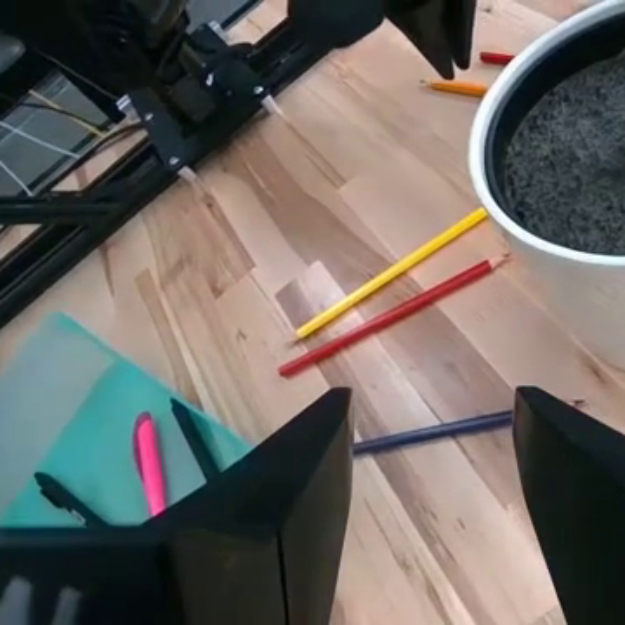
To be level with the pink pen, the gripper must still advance 24.0 cm.
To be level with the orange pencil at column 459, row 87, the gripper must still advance 39.2 cm.
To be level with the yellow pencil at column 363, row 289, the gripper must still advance 27.9 cm.
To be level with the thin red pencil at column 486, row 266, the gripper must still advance 25.3 cm.
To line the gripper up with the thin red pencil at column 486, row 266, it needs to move 5.3 cm right.
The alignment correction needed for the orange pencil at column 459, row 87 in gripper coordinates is 4.7 cm right and 6.7 cm up.
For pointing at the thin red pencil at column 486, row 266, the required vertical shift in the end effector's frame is down.
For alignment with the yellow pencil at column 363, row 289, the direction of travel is left.
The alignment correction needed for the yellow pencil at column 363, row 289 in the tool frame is 2.8 cm left and 6.7 cm down.
